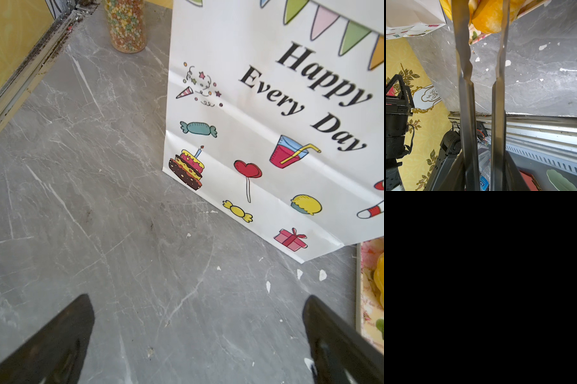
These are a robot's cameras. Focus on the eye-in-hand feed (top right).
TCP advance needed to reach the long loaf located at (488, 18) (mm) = 116
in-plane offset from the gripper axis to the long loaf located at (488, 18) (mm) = right: 7 and up: 111
